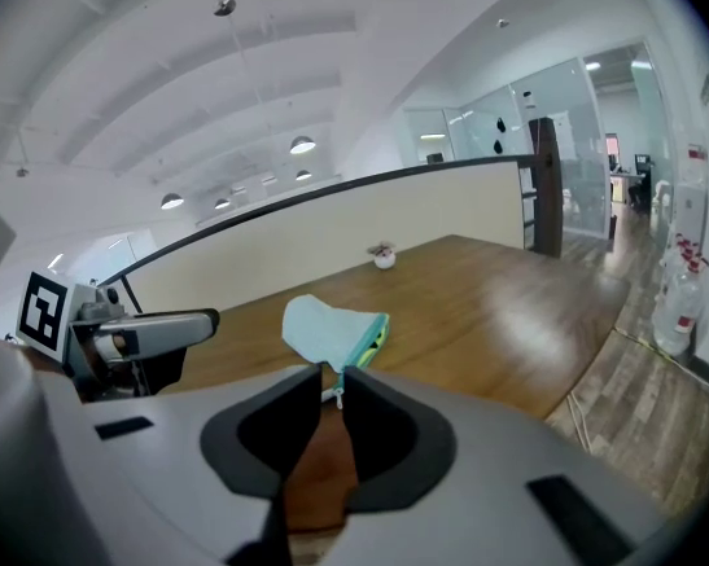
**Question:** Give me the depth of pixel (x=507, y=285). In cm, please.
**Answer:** It's 34.3 cm away.

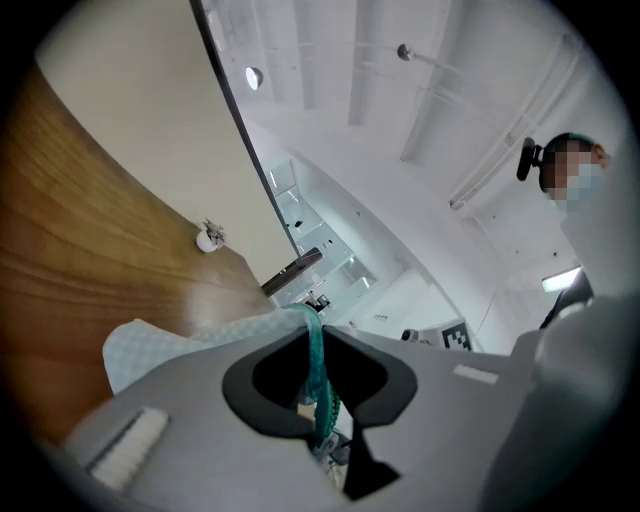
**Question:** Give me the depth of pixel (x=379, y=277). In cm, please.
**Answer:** It's 343.6 cm away.

